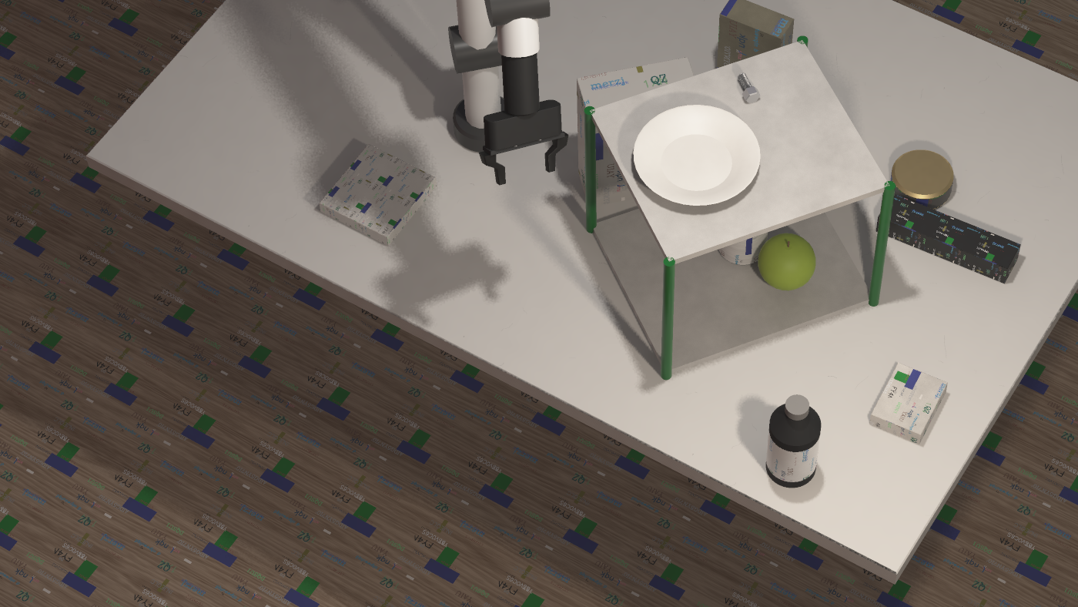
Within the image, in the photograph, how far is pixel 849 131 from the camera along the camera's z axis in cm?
337.8

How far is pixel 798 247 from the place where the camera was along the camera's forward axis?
3500mm

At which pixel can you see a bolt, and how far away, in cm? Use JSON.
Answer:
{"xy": [748, 89], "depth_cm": 339.7}

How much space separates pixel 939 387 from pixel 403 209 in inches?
30.31

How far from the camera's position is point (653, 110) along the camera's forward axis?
3.406m

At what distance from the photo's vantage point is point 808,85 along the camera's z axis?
11.227 ft

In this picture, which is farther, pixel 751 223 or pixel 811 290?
pixel 811 290

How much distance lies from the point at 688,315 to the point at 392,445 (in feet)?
2.868

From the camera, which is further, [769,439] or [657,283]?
[657,283]

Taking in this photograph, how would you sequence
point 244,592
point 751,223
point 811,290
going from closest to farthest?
point 751,223 < point 811,290 < point 244,592

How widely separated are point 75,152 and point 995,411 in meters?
1.869

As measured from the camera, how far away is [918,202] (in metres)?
3.607

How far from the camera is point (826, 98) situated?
341.0cm

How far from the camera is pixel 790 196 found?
10.900 feet

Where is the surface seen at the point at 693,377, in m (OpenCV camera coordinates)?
(0.204, 0.097, 3.484)

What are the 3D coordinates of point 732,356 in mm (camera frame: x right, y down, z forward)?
(257, 70, 3501)

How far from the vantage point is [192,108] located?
3.760m

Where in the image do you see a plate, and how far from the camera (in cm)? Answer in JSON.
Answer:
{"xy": [697, 155], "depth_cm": 335.8}

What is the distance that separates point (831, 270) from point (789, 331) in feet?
0.360
